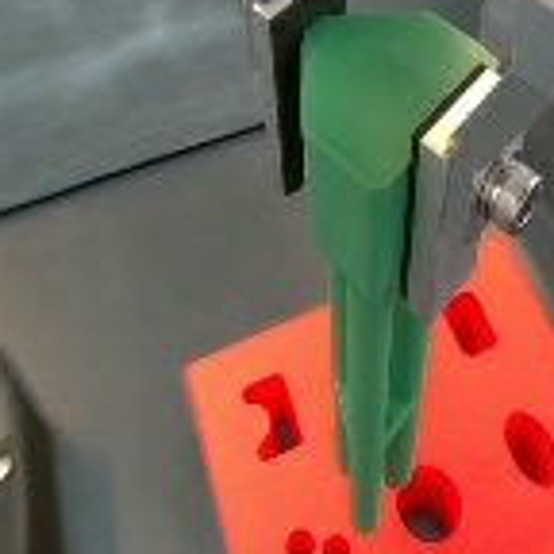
The surface at (25,275) is how far from the camera?
Answer: 50.3 centimetres
Estimate how far from the lens the surface at (51,413) is.
Answer: 43.9 centimetres
Of the surface at (228,402) and the surface at (94,151), which is a longer way from the camera?
Answer: the surface at (94,151)
What's the z-distance of the surface at (48,455) from the camera?
Answer: 40.7 centimetres
Say the depth of the surface at (36,21).
Answer: 53.5 centimetres
How far from the surface at (51,413) is the surface at (48,455)?
Answer: 3.6 centimetres
